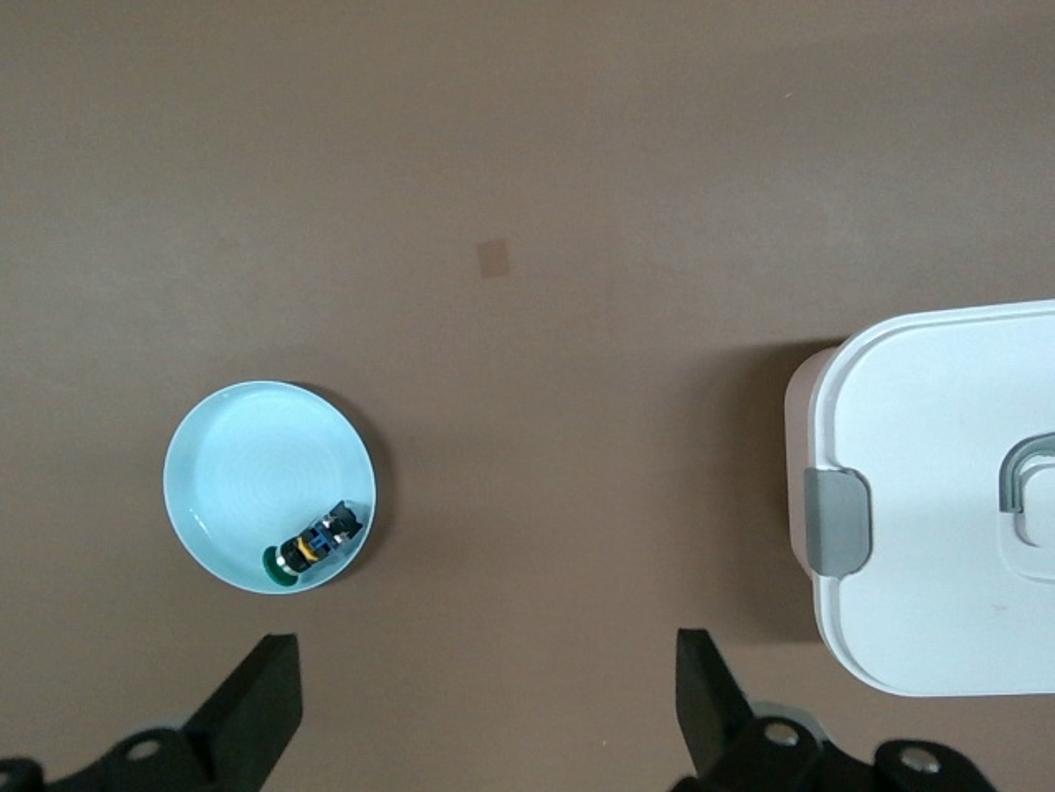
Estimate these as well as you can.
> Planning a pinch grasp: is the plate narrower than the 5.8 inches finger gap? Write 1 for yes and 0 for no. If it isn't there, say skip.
0
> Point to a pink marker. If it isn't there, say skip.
skip
